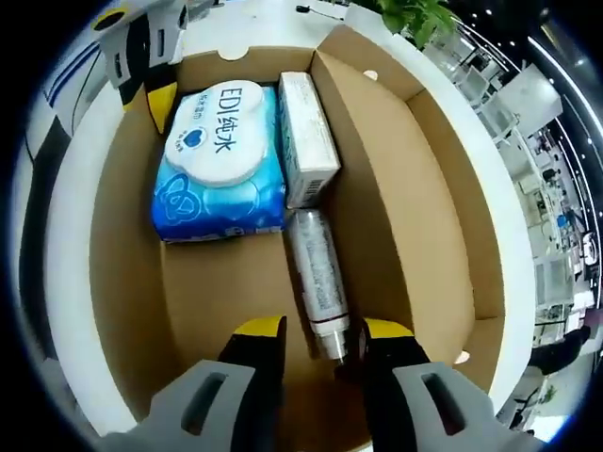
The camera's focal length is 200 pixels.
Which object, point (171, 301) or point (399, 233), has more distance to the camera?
Point (171, 301)
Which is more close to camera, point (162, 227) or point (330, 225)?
Point (162, 227)
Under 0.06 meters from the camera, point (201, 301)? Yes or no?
No
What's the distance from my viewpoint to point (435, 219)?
0.130 meters
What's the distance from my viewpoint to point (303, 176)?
0.121 meters
